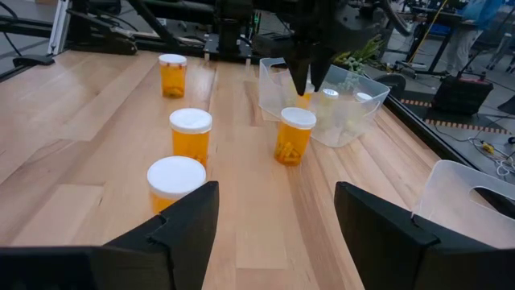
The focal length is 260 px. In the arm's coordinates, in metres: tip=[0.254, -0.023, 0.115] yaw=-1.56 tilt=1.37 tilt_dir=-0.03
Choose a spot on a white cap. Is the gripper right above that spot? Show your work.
White cap: pixel (190, 119)
Where the gripper would land: below the image
Gap right in the image ~ -0.075 m
Gap up in the image ~ 0.178 m
Image right, in the arm's axes = (cos(yaw), sin(yaw)) = (cos(-1.56), sin(-1.56)) = (0.011, -1.000)
Image up, in the arm's axes = (-sin(yaw), cos(yaw)) = (1.000, 0.011)
Move = gap right * image right + gap up * image up = -0.075 * (0.011, -1.000) + 0.178 * (1.000, 0.011) = (0.177, 0.077) m
Goal = tip + move = (0.254, -0.023) + (0.177, 0.077) = (0.431, 0.054) m
Distance to move = sqrt(0.177**2 + 0.077**2) = 0.193 m
Lined up (within 0.02 m)? 0.193 >= 0.02, so no
